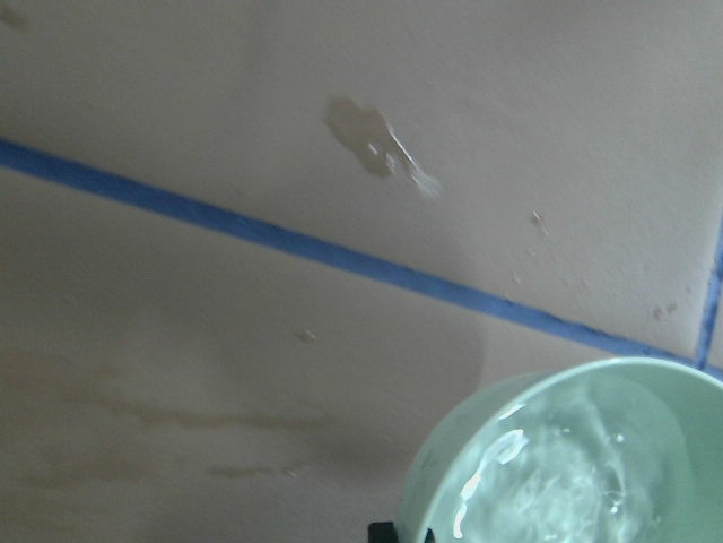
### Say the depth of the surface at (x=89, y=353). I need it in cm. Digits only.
19.0

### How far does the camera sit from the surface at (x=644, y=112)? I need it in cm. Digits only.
27.5

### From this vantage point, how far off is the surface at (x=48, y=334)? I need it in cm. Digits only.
18.6

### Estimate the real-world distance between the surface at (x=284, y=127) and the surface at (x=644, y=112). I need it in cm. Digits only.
19.2

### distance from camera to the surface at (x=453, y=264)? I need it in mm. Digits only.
238

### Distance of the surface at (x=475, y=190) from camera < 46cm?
yes

